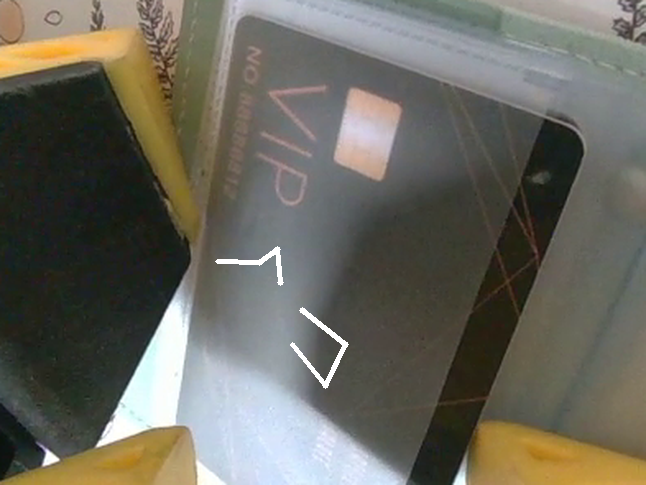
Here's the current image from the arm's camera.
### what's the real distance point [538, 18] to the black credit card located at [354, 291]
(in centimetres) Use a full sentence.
The vector from point [538, 18] to the black credit card located at [354, 291] has a length of 4.5 centimetres.

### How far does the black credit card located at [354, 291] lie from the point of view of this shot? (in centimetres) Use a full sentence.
Seen from the camera, the black credit card located at [354, 291] lies at a depth of 9.5 centimetres.

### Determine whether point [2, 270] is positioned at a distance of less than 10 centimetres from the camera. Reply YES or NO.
YES

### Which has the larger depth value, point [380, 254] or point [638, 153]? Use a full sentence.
Of point [380, 254] and point [638, 153], the one sitting further away is point [380, 254].

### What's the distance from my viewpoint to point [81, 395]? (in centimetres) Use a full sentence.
Along the camera's viewing axis, point [81, 395] is 9.5 centimetres out.

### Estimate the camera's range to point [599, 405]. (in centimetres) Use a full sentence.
As far as I can tell, point [599, 405] is 8.3 centimetres from the camera.

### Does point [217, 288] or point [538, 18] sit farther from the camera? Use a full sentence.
Of point [217, 288] and point [538, 18], the one farther from the camera is point [217, 288].

